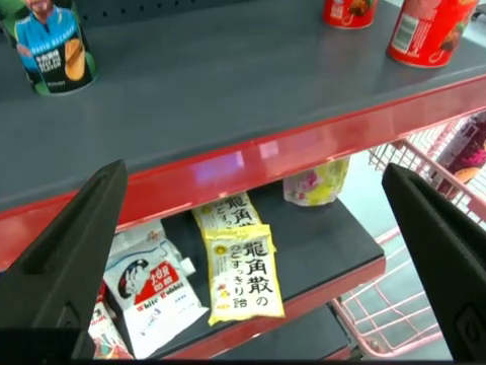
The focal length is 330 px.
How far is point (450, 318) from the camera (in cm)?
9.0
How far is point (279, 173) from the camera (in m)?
0.299
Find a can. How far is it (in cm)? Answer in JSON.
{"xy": [433, 19], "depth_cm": 32.7}
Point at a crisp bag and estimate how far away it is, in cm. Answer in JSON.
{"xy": [243, 274], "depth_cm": 62.1}
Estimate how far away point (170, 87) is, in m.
0.331
